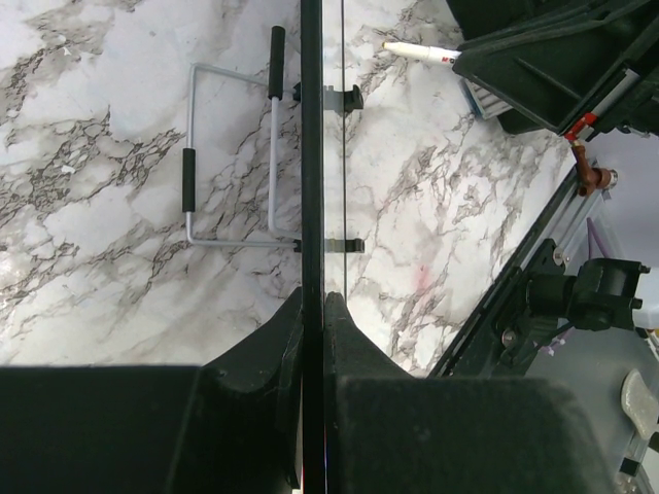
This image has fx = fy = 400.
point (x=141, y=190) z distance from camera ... 12.5 inches.
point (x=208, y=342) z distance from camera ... 13.6 inches.
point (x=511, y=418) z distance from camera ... 1.3 inches.
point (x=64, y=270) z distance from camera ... 11.4 inches.
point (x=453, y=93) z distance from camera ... 20.8 inches.
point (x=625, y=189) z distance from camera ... 28.6 inches.
